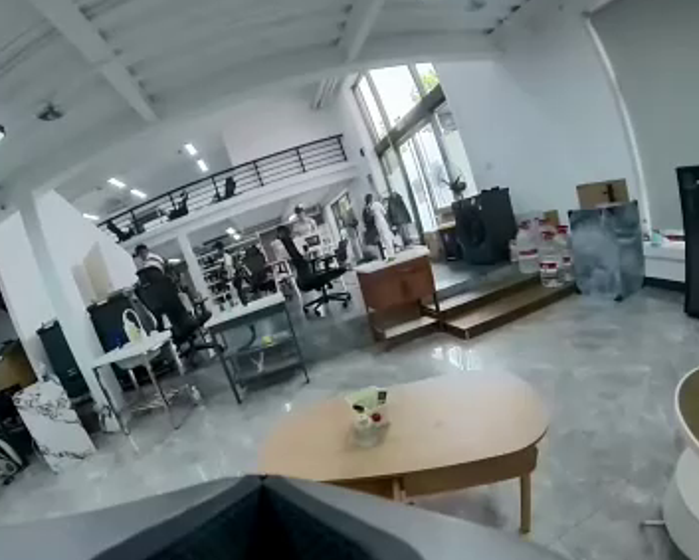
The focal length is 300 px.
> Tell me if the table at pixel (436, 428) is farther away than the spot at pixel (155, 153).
no
